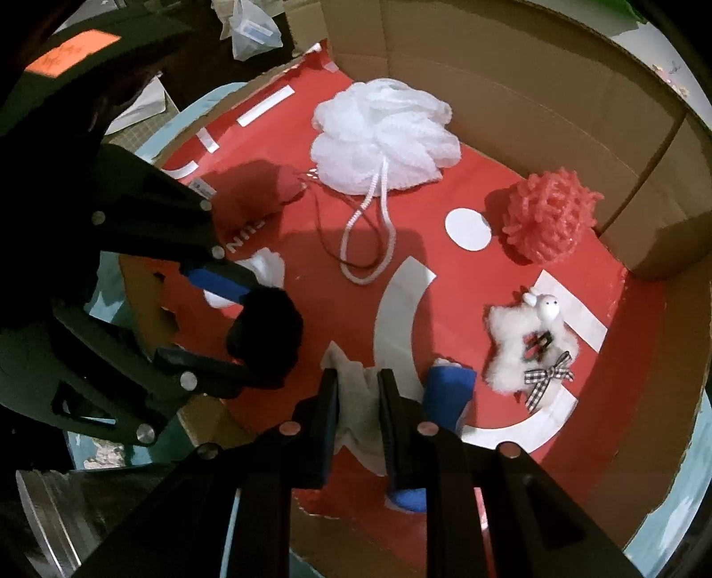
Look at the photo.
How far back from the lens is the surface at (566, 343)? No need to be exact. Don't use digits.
Twelve centimetres
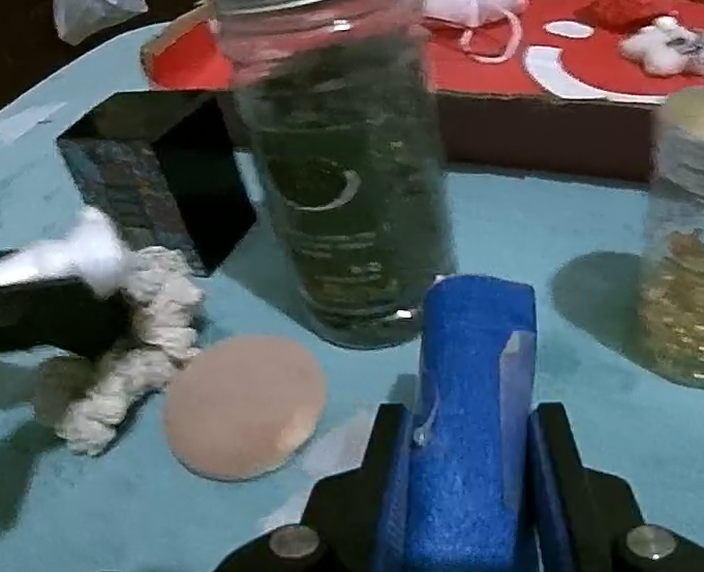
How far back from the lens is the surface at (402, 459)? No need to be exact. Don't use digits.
Ten centimetres
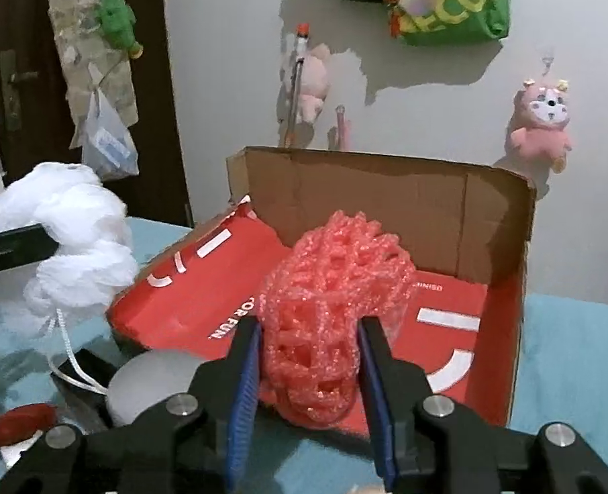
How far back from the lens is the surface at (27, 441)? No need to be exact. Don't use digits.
Twenty-five centimetres
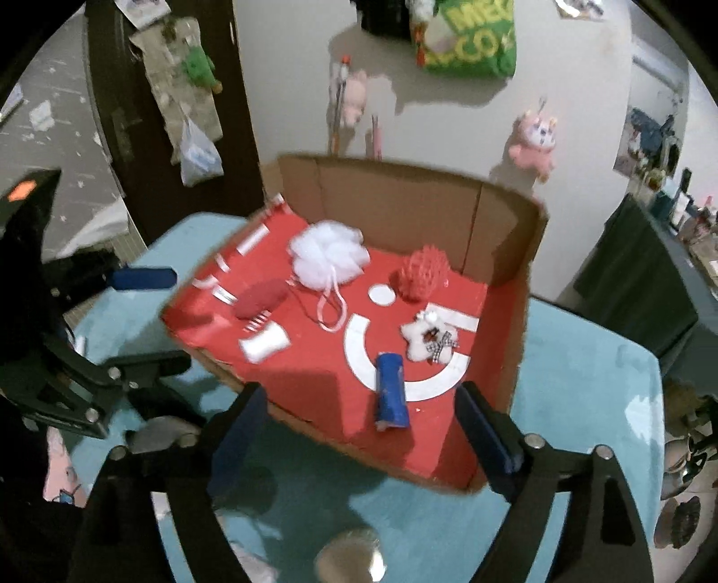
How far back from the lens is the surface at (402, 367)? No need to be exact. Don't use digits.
Twenty-six centimetres
